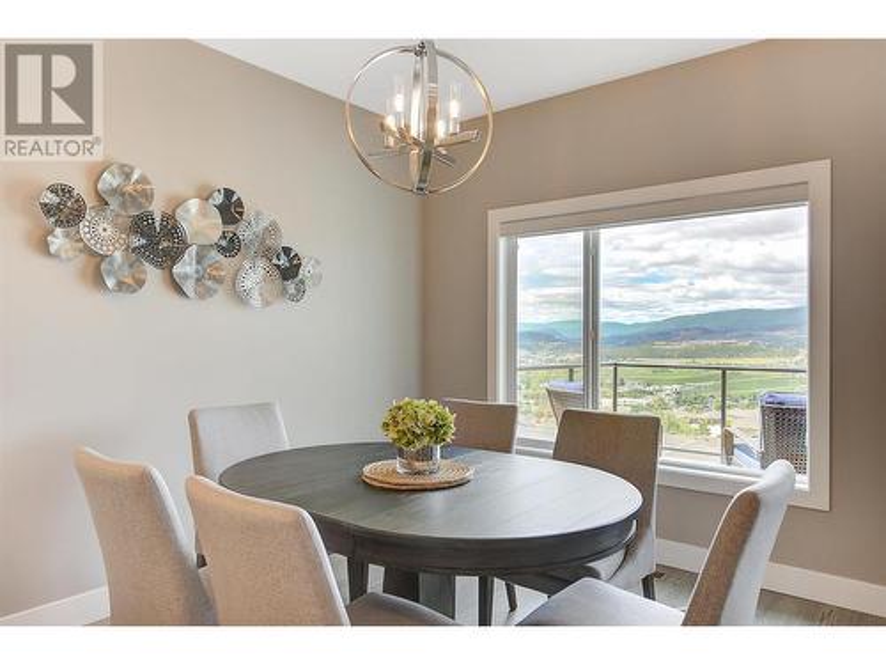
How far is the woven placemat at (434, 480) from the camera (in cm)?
194.9
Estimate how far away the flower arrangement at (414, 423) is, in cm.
199.5
